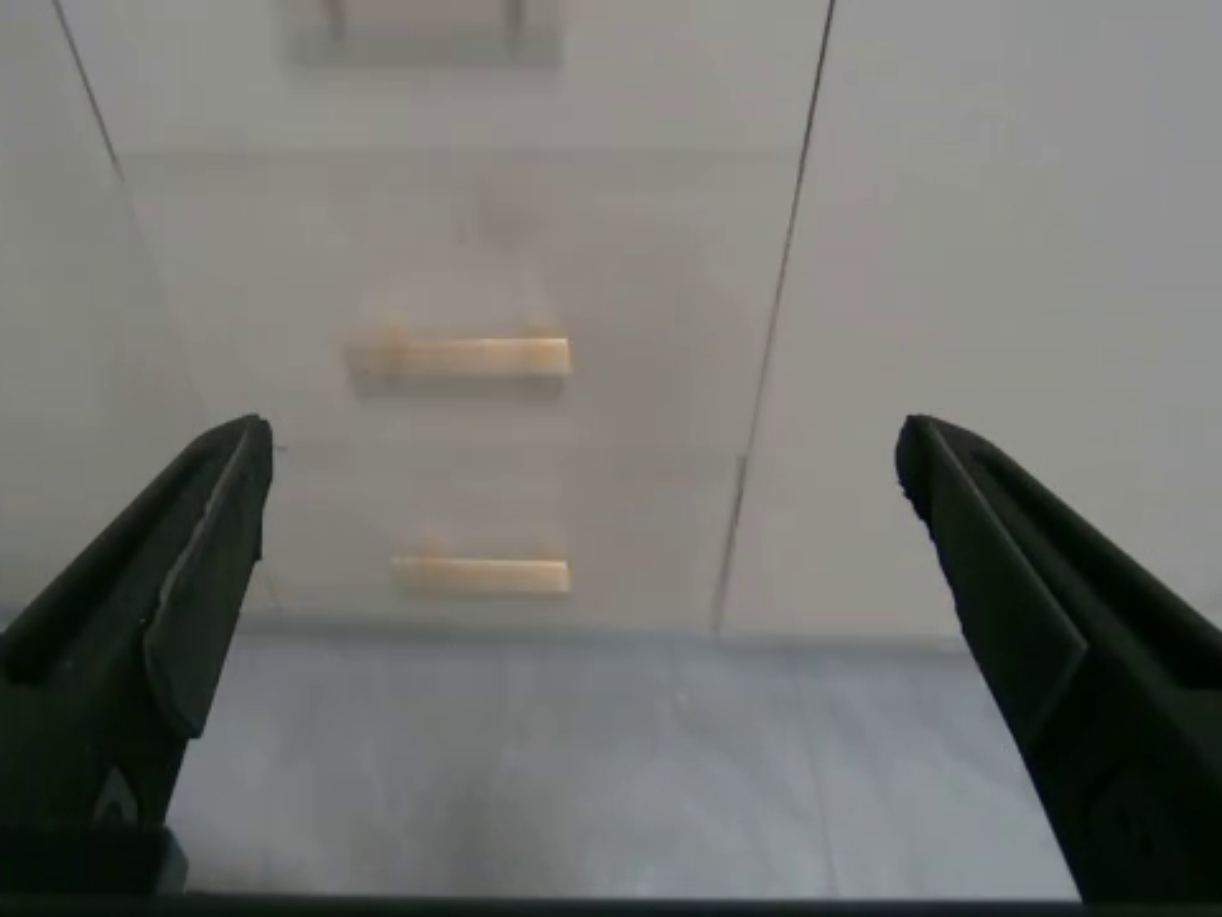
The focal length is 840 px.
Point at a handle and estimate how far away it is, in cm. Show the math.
Position in the image: (426, 574)
Edges: (395, 575), (568, 575)
Apparent size = 568 - 395 = 173 px
True size ≈ 13.9 cm
Depth = focal length × true size / apparent size = 840 × 13.9 / 173 = 67.5 cm
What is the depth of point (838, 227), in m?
0.450
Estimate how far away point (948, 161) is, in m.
0.423
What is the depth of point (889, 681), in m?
0.767
